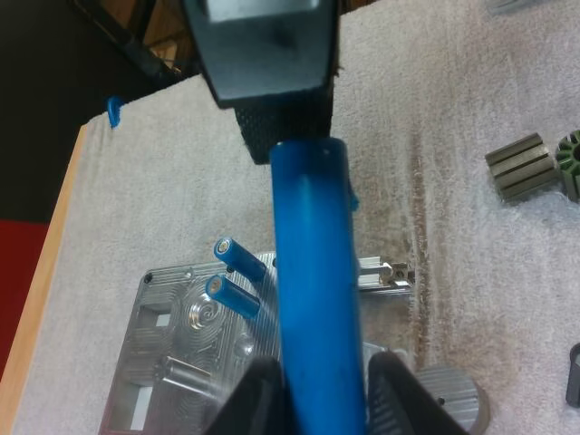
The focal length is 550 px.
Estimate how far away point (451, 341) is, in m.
0.402
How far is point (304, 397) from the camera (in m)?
0.097
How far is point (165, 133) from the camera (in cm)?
70.8
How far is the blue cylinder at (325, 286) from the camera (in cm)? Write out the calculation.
Real span ≈ 1.4 cm
Edge pixels: (278, 290), (355, 285)
Span in pixels = √((355 − 278)² + (290 − 285)²) = 77 px
Depth = focal length × real span / span in pixels = 550 × 1.4 / 77 = 10.0 cm
